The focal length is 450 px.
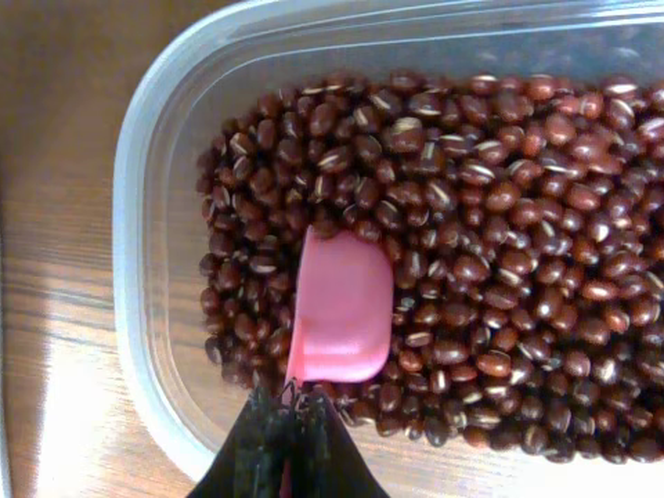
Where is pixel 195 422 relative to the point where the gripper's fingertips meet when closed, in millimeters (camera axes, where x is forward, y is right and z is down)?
(16, -27, 9)

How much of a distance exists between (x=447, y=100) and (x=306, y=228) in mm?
46

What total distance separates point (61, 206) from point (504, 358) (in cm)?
19.7

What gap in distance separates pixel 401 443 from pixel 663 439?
0.273 feet

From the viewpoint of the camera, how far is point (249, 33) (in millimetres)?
98

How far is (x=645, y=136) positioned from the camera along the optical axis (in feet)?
0.352

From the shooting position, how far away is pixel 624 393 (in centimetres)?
11.0

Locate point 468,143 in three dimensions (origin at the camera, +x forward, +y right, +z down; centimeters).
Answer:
(10.8, 3.2, -2.5)

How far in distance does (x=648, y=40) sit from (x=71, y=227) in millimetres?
226

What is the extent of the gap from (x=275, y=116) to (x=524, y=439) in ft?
0.331

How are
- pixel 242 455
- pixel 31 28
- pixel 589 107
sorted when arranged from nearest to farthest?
pixel 242 455 → pixel 589 107 → pixel 31 28

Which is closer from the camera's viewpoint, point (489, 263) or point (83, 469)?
point (489, 263)

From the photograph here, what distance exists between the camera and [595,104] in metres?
0.106

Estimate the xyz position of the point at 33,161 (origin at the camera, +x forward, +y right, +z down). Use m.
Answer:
(0.203, -0.143, -0.042)

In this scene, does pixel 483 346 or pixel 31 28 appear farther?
pixel 31 28

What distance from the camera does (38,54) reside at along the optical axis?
19.8 centimetres

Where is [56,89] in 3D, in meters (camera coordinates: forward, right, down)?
(0.197, -0.128, -0.074)

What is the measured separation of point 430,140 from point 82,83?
0.167 meters

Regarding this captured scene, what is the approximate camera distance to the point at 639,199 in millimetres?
109

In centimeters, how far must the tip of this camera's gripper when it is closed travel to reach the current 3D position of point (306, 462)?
3.1

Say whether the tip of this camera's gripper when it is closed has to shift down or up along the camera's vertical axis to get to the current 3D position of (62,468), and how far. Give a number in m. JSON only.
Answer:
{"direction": "down", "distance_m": 0.075}

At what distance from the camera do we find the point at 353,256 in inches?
4.41

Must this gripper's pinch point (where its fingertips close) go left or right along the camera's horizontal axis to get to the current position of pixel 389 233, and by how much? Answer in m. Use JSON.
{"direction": "right", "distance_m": 0.022}

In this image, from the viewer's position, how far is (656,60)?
0.132 m

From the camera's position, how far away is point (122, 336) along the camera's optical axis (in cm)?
10.8

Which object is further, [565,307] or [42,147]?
[42,147]

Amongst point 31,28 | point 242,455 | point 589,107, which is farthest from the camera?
point 31,28
